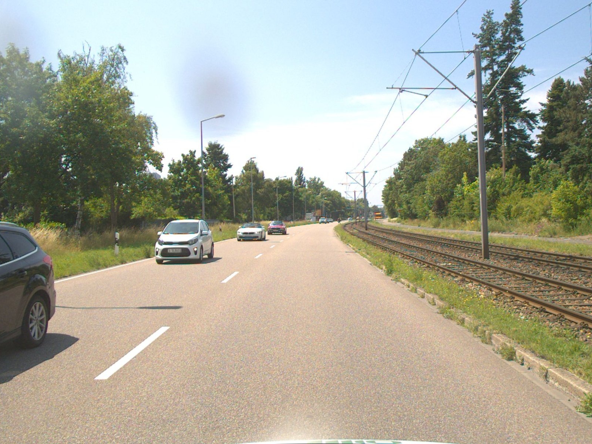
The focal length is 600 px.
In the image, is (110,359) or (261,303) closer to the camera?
(110,359)

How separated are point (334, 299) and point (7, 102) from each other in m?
31.3

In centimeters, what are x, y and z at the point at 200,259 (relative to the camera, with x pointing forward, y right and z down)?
(2186, -345, 132)

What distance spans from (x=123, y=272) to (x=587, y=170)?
27.0 m

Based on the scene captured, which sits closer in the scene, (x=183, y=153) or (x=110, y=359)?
(x=110, y=359)

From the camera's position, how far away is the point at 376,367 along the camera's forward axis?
6128 millimetres

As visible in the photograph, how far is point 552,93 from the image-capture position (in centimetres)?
7698

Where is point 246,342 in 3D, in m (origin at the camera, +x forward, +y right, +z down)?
(7.33, -0.60, 1.40)

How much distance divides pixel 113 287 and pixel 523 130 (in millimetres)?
71007

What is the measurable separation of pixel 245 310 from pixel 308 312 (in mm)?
1041

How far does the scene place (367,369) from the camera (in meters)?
6.03

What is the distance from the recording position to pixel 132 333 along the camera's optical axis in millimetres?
7989

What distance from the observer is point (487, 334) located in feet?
25.1

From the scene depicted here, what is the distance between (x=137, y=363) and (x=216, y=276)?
9423 millimetres

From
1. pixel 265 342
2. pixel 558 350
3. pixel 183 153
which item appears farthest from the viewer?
pixel 183 153

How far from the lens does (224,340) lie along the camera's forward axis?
24.9 ft

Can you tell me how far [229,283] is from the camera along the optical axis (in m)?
13.9

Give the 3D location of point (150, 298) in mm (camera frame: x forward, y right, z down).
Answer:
(11487, -2757, 1372)

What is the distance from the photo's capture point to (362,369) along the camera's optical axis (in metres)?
6.04

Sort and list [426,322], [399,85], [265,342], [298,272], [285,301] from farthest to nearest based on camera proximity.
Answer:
[399,85], [298,272], [285,301], [426,322], [265,342]

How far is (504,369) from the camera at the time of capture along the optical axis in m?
5.90

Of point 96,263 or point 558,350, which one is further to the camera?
point 96,263

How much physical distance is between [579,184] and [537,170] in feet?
99.6
